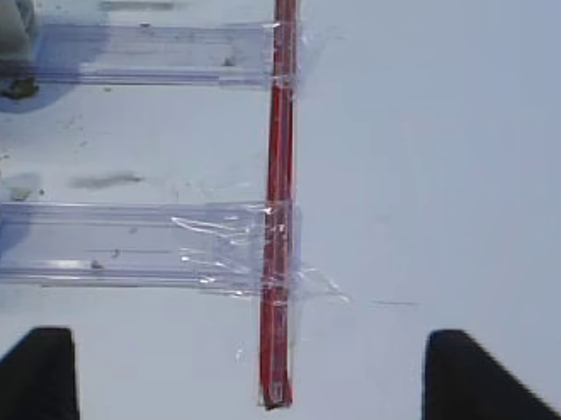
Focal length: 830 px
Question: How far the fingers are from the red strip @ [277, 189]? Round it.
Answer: That's about 24 centimetres.

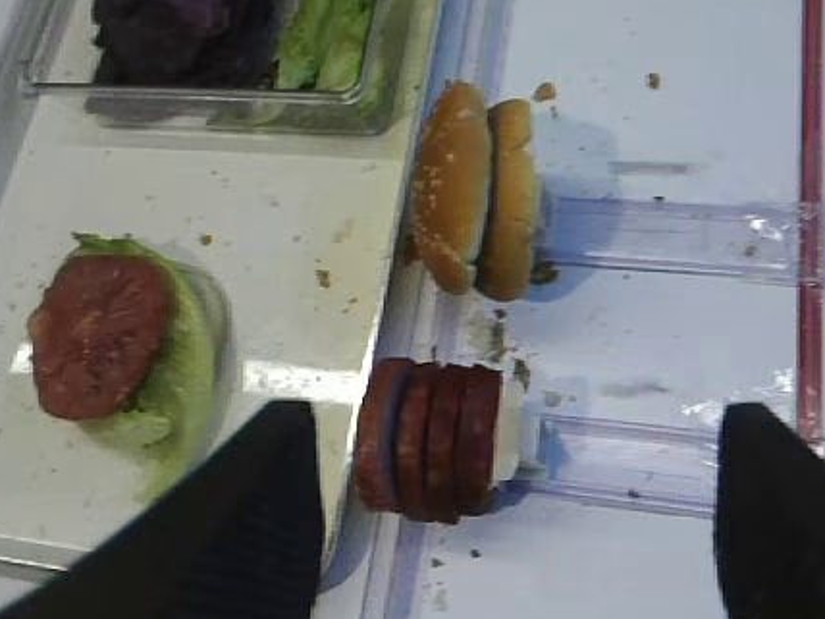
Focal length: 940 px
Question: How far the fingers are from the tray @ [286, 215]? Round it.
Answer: That's about 39 centimetres.

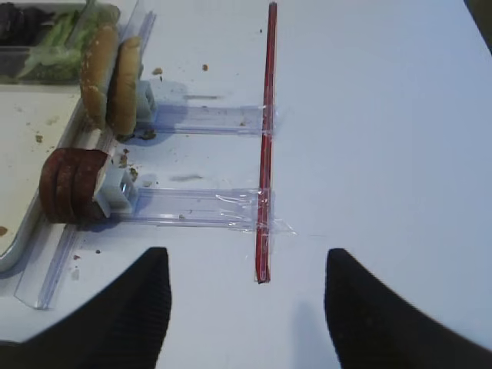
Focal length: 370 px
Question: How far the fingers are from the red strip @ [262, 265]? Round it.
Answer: That's about 19 centimetres.

